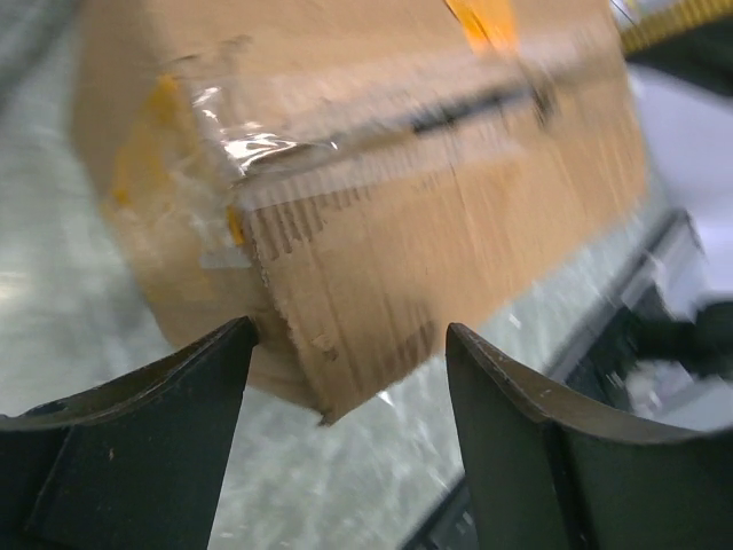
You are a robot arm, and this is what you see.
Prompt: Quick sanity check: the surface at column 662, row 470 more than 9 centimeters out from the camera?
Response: No.

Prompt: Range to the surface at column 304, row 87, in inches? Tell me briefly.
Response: The surface at column 304, row 87 lies at roughly 5 inches from the camera.

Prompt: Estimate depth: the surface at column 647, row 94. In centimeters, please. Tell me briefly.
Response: The camera is separated from the surface at column 647, row 94 by 68 centimeters.

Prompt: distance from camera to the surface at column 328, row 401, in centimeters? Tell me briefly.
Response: In camera coordinates, the surface at column 328, row 401 has a depth of 13 centimeters.

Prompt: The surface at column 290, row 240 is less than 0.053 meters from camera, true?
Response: No.

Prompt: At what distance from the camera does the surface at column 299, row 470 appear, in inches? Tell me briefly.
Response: The surface at column 299, row 470 has a depth from the camera of 13 inches.

